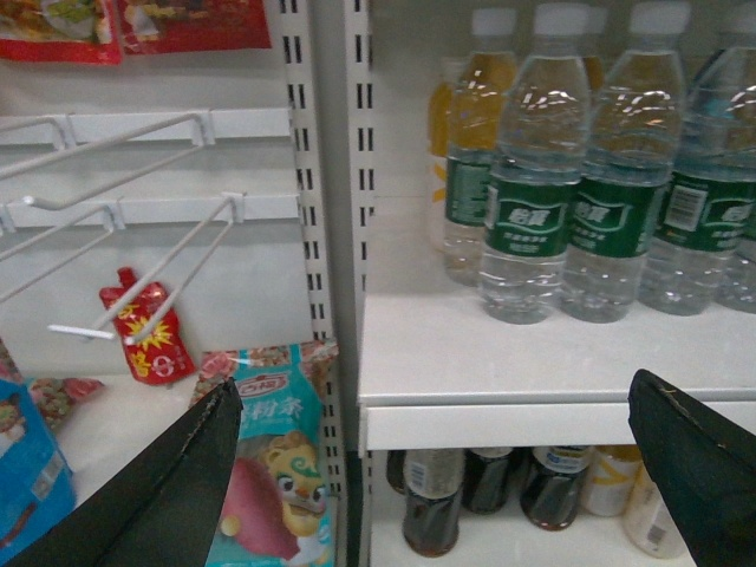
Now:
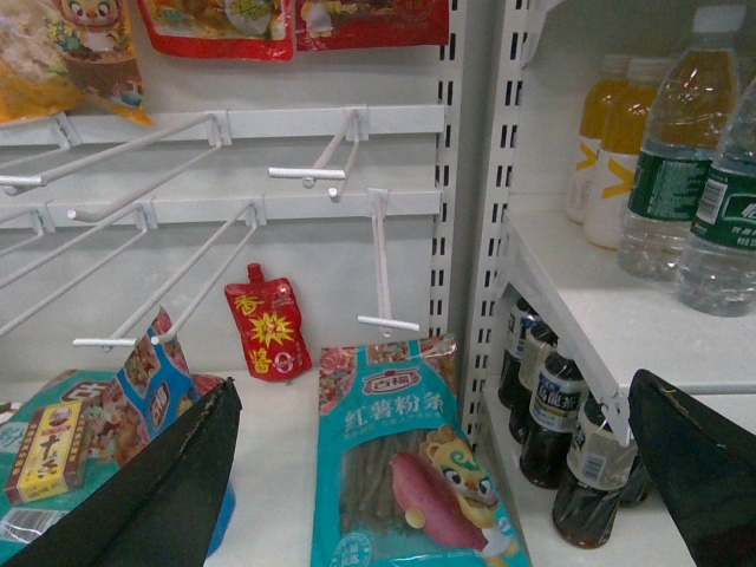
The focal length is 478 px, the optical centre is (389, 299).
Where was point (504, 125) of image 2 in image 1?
[360, 128]
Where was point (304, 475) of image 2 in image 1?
hidden
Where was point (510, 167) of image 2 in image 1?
[372, 170]
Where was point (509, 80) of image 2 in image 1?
[359, 83]
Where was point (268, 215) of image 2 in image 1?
[126, 219]
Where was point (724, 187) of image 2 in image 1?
[495, 191]
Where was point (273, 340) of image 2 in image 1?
[151, 344]
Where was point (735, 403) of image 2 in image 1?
[478, 413]
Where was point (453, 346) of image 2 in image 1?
[335, 350]
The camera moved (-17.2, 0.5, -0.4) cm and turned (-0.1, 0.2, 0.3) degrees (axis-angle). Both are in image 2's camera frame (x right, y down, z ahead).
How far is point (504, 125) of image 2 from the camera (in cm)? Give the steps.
Match in image 1: (360, 128)
Lens distortion: small
Without the rotation = (360, 128) rotated by (0.1, -0.2, -0.3) degrees = (357, 127)
Parallax in x = 357 - 504 = -147 px
Pixels from centre = 357 - 389 = -32 px
Depth = (focal length * move right - pixels from centre * move ahead) / parallax = (478 * (-17.2) - (-32) * (-0.4)) / (-147) = (-8221.6 - 12.8) / (-147) = -8234.4 / (-147) = 56.0 cm
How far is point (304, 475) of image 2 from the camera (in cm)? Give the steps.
Match in image 1: hidden, so can't triangulate
Depth by eye ≈ 54.3 cm
